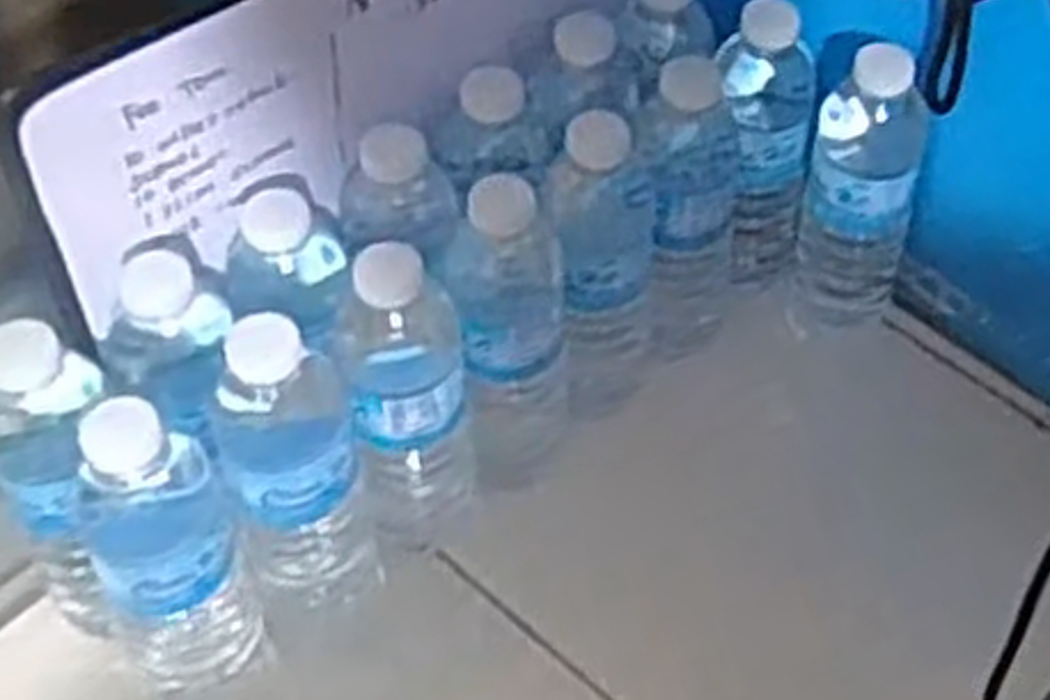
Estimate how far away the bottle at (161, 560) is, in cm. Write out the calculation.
Edges: (113, 394), (210, 684)
Real size ~ 13.8 cm
Size in the image = sqrt((210 - 113)**2 + (684 - 394)**2) = 306 px
Focal length ~ 1570 px
Depth = focal length * real size / size in the image = 1570 * 13.8 / 306 = 70.8 cm
